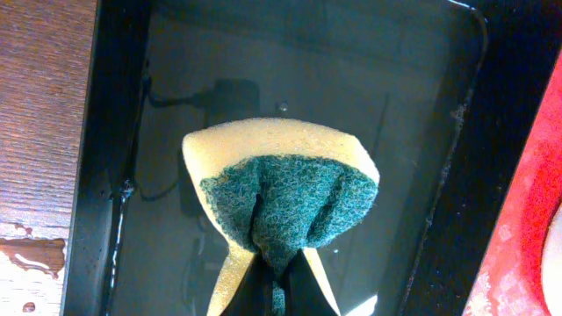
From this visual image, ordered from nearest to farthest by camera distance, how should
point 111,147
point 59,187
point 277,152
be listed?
1. point 277,152
2. point 111,147
3. point 59,187

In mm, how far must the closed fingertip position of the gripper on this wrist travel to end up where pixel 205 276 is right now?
87

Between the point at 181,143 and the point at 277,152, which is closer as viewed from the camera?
the point at 277,152

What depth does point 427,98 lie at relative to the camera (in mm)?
164

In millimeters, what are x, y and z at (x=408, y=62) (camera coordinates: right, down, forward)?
(71, -53, 158)

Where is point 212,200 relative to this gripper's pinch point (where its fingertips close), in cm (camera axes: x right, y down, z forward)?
(-1.8, -2.2, -1.6)

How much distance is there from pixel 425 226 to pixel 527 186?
78 millimetres

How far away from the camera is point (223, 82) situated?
0.14m

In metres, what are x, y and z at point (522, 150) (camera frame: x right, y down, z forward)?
(0.116, -0.004, 0.136)

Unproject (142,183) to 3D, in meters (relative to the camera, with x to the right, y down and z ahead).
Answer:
(-0.072, 0.013, 0.147)

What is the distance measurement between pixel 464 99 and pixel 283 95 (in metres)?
0.11

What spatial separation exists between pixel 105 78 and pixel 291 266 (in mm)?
97

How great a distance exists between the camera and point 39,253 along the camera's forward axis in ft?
0.49

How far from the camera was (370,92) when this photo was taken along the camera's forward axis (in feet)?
0.52

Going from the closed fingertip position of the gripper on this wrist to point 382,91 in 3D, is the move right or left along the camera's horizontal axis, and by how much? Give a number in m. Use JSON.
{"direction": "right", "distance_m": 0.057}

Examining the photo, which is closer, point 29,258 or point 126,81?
point 126,81

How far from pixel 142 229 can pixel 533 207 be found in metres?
0.25

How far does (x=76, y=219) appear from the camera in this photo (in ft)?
0.36

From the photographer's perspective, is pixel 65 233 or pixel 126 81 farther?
pixel 65 233

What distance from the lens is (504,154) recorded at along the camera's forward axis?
14.3 centimetres

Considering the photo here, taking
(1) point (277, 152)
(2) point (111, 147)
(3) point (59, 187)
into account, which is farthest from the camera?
(3) point (59, 187)

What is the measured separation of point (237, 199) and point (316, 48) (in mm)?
102

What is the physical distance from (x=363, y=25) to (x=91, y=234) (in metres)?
0.17

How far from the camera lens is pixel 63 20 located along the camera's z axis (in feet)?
0.43

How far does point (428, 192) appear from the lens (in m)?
0.18

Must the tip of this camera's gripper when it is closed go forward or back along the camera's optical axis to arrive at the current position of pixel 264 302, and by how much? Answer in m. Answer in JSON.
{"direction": "back", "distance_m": 0.034}

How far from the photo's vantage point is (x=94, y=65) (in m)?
0.10
